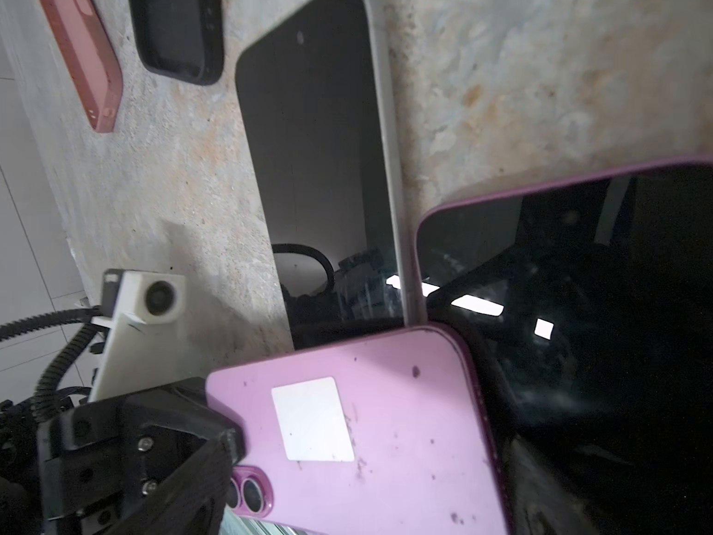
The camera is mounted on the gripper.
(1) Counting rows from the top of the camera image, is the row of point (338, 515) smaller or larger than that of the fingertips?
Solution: Larger.
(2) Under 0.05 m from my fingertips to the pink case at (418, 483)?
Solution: Yes.
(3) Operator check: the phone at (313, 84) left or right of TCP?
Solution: Left.
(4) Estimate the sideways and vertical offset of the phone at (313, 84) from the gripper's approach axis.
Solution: 0.014 m left, 0.095 m up.
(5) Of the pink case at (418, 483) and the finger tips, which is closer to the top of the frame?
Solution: The finger tips.
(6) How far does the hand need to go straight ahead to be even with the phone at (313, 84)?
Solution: 0.056 m.
